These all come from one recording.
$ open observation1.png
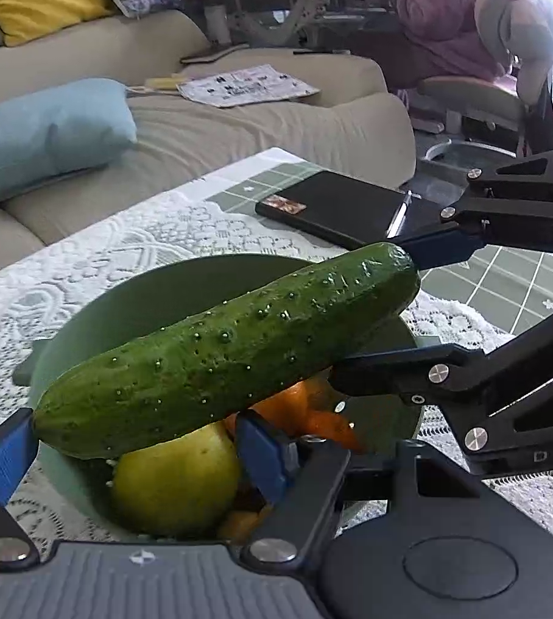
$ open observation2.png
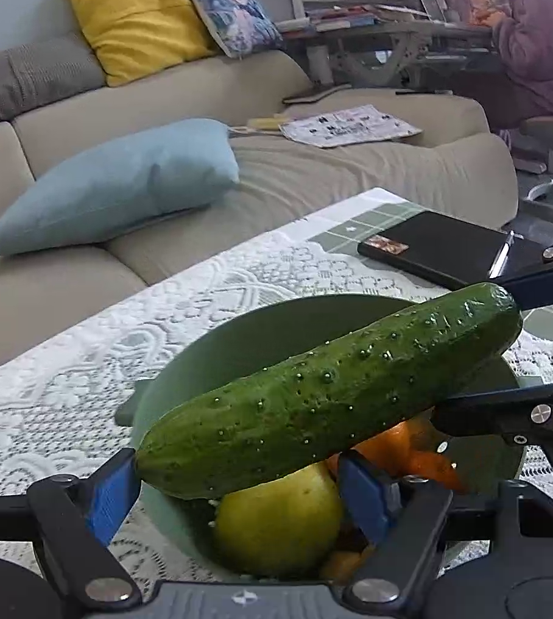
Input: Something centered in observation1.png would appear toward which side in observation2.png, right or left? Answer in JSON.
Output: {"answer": "right"}
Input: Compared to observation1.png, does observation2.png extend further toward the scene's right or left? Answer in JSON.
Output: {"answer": "left"}
